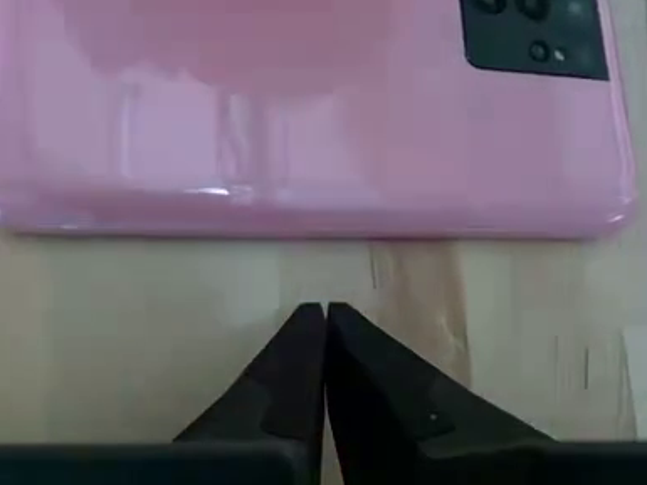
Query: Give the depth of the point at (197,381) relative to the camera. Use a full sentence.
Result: From the lens, the point at (197,381) is about 4.3 inches away.
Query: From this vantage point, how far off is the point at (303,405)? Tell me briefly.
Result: The scene depth at the point at (303,405) is 2.6 inches.
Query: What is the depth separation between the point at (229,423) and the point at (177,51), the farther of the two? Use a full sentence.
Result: The offset in depth of the point at (177,51) relative to the point at (229,423) is 2.1 inches.
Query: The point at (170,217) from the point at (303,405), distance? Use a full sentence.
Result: distance from the point at (170,217) to the point at (303,405) is roughly 2.3 inches
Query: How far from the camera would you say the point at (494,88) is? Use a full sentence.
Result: Seen from the camera, the point at (494,88) lies at a depth of 5.3 inches.
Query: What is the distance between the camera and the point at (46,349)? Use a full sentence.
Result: The camera sees the point at (46,349) at a depth of 4.0 inches.
